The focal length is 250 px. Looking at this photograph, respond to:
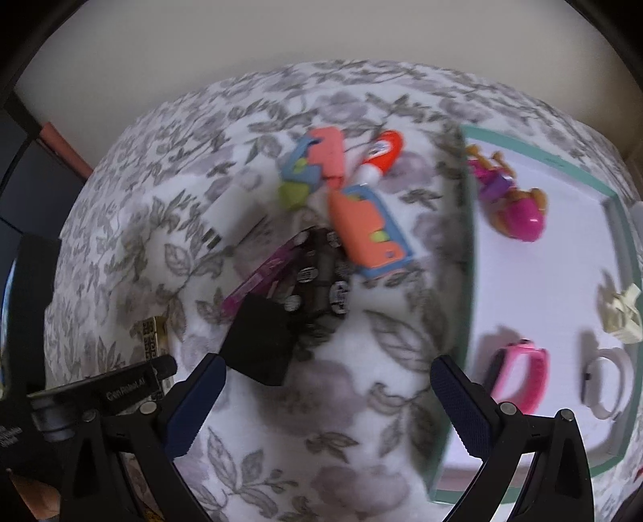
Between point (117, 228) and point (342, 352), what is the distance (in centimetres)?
35.3

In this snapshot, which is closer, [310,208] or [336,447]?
[336,447]

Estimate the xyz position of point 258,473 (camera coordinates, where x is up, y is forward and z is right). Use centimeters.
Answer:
(-14.0, 13.7, -4.9)

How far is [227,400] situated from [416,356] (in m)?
0.139

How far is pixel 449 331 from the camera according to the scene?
14.9 cm

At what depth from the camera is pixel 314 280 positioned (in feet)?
0.468

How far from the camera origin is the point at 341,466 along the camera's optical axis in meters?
0.132

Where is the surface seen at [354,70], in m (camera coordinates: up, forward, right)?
(0.330, 0.278, 0.045)

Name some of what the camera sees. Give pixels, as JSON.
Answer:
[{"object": "white band", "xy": [608, 381]}, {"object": "pink band", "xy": [522, 375]}, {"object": "cream clip", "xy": [620, 317]}]

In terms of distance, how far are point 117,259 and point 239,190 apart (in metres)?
0.213

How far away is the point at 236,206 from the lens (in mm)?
183

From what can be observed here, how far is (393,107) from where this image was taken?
0.226 m

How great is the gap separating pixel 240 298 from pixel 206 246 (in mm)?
75

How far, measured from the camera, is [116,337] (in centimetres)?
20.0

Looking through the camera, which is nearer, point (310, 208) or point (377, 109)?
point (310, 208)

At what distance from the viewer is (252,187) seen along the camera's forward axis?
222 mm

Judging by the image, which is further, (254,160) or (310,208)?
(254,160)

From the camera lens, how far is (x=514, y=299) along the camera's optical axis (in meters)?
0.141
